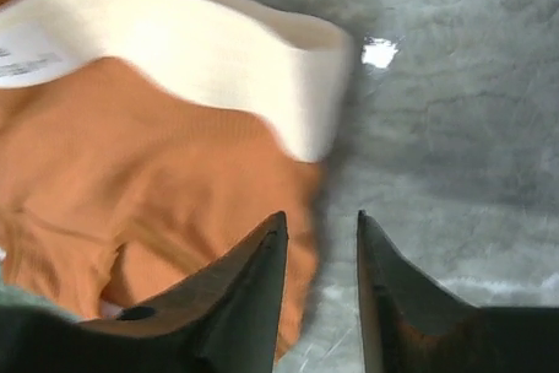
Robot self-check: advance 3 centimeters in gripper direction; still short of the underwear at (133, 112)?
Yep
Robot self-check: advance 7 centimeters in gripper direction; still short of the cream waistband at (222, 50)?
Nope
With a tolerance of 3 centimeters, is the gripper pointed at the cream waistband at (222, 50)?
Nope
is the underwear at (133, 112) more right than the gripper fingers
Nope
